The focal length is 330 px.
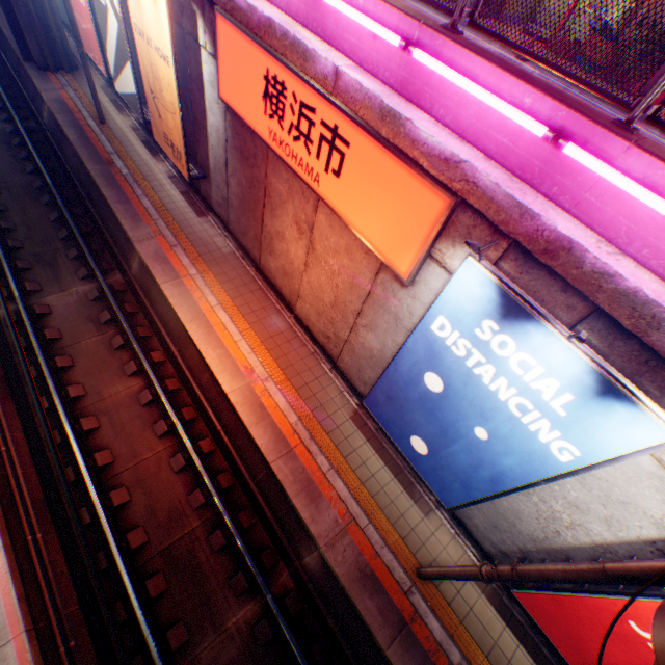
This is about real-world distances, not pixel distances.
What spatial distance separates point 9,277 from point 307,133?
385 inches

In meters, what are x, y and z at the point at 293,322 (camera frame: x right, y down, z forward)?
(-1.15, -0.29, 9.82)

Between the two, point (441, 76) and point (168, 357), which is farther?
point (168, 357)

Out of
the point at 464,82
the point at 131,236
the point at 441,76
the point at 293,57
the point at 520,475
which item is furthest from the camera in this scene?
the point at 131,236

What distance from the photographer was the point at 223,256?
10.8 metres

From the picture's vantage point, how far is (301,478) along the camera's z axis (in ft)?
24.5

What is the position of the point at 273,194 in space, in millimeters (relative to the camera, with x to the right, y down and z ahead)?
(-1441, -3380, 8164)

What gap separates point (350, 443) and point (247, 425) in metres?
2.53

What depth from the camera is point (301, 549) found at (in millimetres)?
7504

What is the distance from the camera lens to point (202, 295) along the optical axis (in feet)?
32.0

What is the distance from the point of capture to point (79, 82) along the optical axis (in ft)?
48.9

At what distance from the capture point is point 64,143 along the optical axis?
13516 millimetres

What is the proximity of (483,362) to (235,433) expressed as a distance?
6.52 m

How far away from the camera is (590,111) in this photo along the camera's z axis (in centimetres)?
360

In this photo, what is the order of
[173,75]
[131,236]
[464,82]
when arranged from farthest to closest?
[131,236]
[173,75]
[464,82]

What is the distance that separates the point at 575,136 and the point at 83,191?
598 inches

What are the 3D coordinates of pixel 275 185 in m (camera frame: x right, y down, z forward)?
(-1.35, -3.50, 7.91)

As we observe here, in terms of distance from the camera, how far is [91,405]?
27.9ft

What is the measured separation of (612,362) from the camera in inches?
150

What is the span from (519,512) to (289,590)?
509 cm

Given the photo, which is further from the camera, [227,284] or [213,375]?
[227,284]

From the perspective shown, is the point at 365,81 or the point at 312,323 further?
the point at 312,323

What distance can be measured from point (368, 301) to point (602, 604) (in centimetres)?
572
